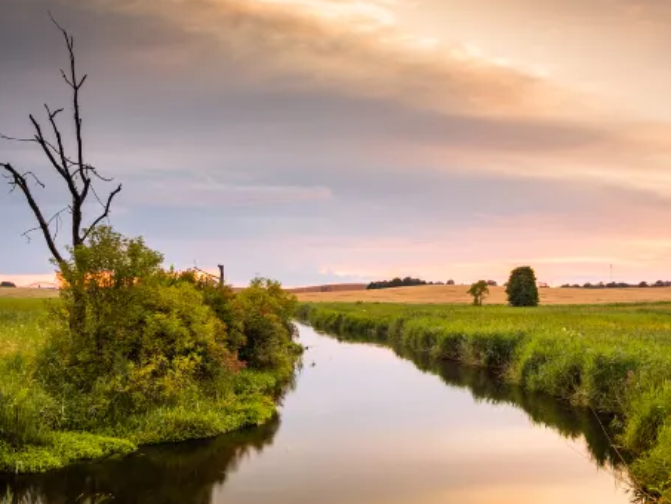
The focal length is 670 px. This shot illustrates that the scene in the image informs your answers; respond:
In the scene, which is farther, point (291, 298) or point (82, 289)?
point (291, 298)

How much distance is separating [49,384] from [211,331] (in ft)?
14.5

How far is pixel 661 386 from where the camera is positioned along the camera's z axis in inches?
625

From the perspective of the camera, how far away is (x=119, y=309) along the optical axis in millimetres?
16755

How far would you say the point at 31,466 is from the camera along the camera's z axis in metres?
12.8

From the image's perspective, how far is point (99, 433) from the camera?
49.2 ft

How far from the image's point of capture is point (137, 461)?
13.9m

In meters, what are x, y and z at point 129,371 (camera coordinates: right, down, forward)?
(-5.00, 2.90, 16.13)

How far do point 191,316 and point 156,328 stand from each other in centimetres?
148

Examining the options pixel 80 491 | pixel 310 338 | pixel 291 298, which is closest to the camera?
pixel 80 491

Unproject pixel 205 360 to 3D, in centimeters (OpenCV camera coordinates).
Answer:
(-371, 311, 1893)

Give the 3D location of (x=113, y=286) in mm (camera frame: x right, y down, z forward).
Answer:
(-5661, 893, 16970)

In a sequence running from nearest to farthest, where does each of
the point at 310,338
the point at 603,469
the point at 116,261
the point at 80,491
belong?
the point at 80,491
the point at 603,469
the point at 116,261
the point at 310,338

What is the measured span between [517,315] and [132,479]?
3840cm

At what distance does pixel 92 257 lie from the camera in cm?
1674

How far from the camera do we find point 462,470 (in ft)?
47.0

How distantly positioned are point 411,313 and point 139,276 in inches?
1563

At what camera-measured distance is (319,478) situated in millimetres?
13489

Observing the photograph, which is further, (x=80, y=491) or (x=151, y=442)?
(x=151, y=442)

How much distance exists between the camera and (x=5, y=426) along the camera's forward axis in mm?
13341

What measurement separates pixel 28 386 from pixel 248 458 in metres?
5.46

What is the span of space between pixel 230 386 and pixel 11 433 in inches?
292
